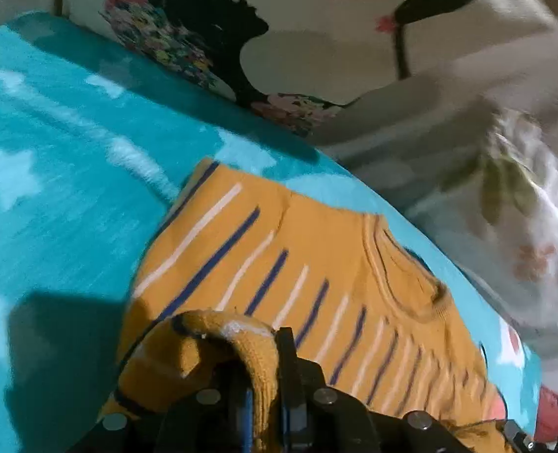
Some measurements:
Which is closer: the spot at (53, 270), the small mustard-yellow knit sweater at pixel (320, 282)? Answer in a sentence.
That would be the spot at (53, 270).
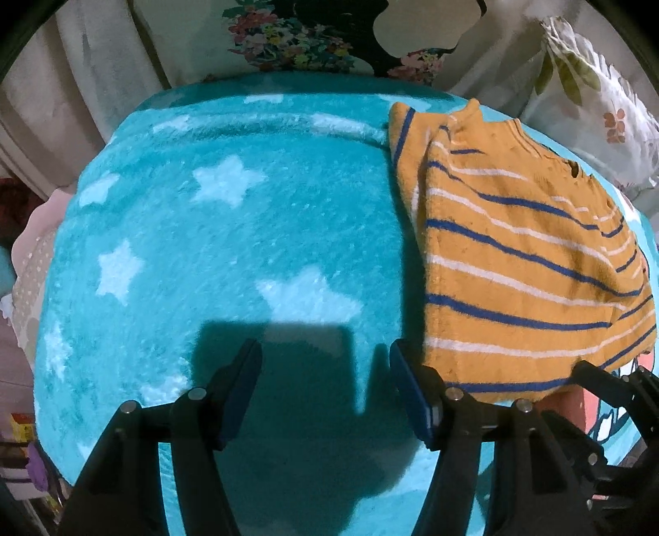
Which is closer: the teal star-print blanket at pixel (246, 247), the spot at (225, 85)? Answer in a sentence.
That would be the teal star-print blanket at pixel (246, 247).
